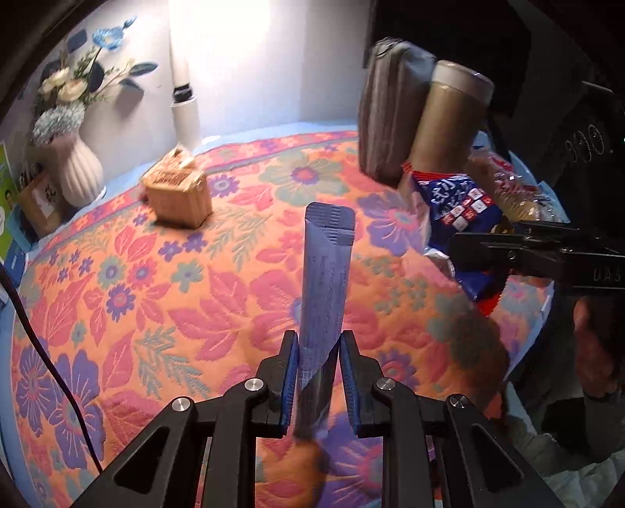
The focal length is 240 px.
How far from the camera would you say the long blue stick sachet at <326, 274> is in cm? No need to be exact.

About 11 centimeters.

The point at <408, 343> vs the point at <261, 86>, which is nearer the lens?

The point at <408, 343>, by the look of it.

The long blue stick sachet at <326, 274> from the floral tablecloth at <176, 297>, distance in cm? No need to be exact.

I'd say 16 centimeters.

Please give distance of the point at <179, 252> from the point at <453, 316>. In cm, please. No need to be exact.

About 28 centimeters.

